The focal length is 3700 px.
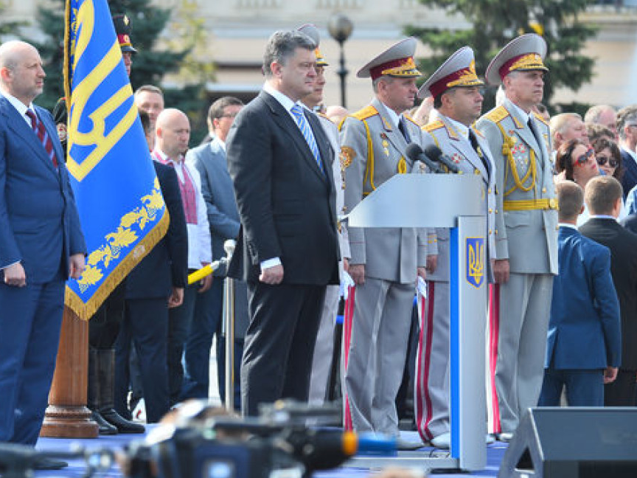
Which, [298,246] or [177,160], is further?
[177,160]

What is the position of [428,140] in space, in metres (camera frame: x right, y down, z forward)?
(0.56, -0.50, 18.98)

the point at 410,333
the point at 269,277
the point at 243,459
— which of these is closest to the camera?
the point at 243,459

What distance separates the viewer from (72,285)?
61.7 ft

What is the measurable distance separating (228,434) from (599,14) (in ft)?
229

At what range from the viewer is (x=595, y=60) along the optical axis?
70044 millimetres

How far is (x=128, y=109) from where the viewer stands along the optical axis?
63.8 feet

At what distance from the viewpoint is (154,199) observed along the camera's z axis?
64.4 ft

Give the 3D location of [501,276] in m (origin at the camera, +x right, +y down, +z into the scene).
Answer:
(0.96, 0.20, 19.42)

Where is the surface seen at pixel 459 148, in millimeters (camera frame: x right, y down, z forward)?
(729, -467, 19147)

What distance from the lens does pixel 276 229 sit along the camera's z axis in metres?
17.0

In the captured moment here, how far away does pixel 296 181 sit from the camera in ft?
56.0

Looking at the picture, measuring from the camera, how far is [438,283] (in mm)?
19297

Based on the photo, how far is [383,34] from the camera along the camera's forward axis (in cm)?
8005

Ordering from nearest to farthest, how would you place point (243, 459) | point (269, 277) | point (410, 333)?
point (243, 459) < point (269, 277) < point (410, 333)

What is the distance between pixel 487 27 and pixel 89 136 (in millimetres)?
50190

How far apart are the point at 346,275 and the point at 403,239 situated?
1.37 feet

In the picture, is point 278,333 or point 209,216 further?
point 209,216

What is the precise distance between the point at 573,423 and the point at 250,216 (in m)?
2.89

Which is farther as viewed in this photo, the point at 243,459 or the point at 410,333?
the point at 410,333

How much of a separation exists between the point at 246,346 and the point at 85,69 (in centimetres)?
253

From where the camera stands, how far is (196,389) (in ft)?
77.0

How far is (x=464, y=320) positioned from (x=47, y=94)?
148ft
